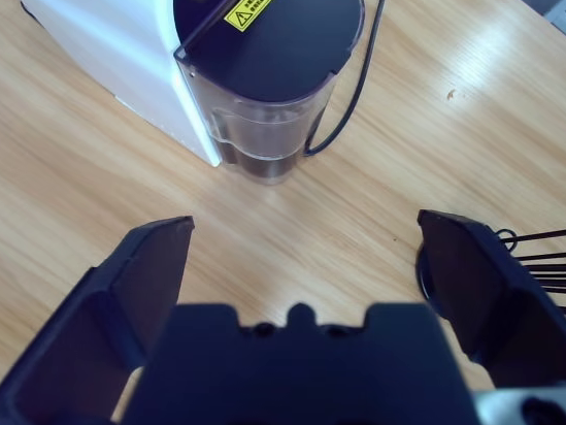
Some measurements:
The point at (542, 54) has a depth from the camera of 38.0cm.
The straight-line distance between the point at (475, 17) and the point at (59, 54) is 48.1cm.
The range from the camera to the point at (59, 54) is 33.5cm.
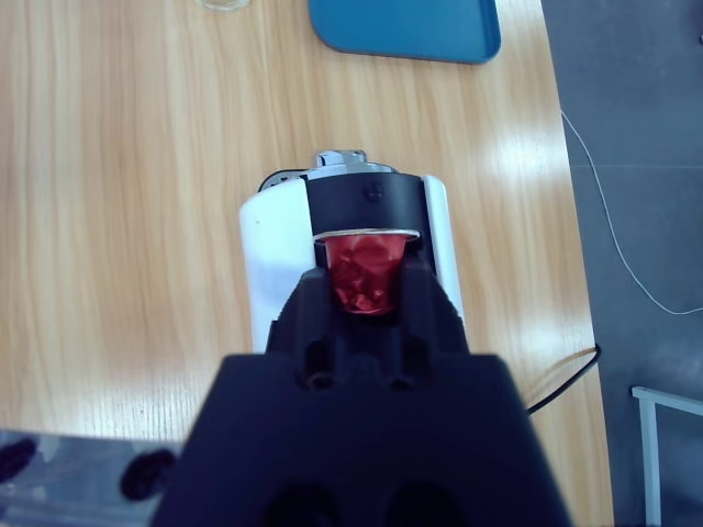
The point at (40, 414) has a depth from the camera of 26.4cm.
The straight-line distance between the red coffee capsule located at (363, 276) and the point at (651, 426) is 191.8cm.
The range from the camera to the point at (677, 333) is 156.1cm.
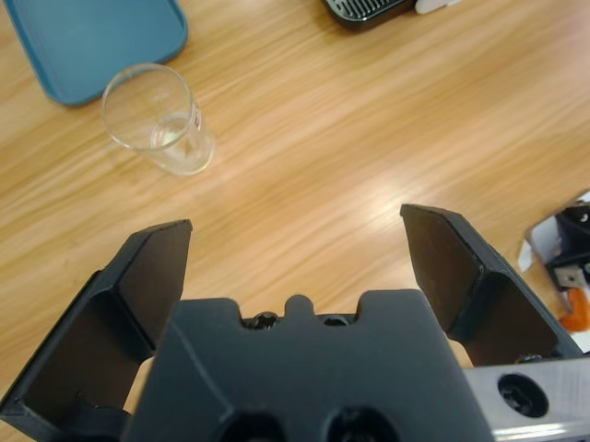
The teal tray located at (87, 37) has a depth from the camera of 29.2cm.
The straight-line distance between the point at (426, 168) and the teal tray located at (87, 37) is 40.2cm.
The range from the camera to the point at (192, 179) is 29.6cm.
